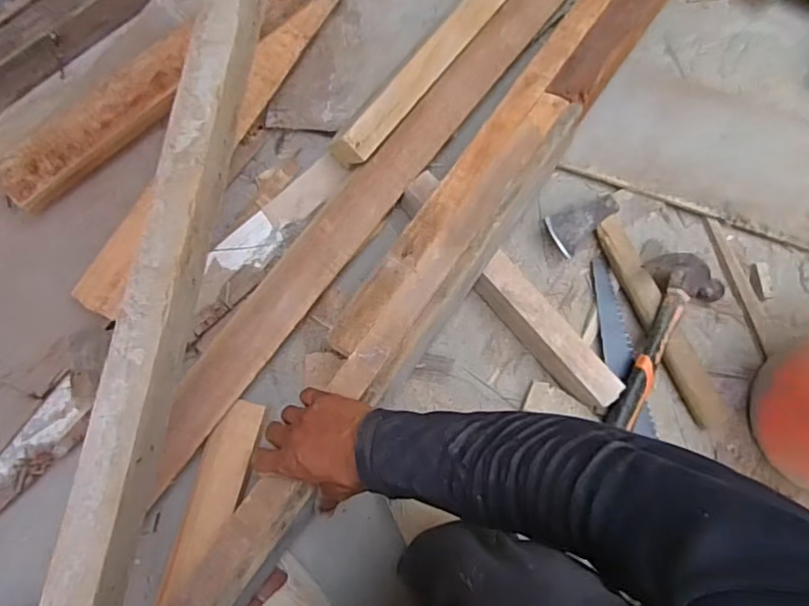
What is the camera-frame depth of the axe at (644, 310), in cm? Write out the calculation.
Edge pixels: (605, 213), (724, 426)
True size across the view ≈ 30.2 cm
Size in the image = √((724 - 605)² + (426 - 213)²) = 244 px
Focal length ≈ 570 px
Depth = focal length · true size / size in the image = 570 · 30.2 / 244 = 70.5 cm
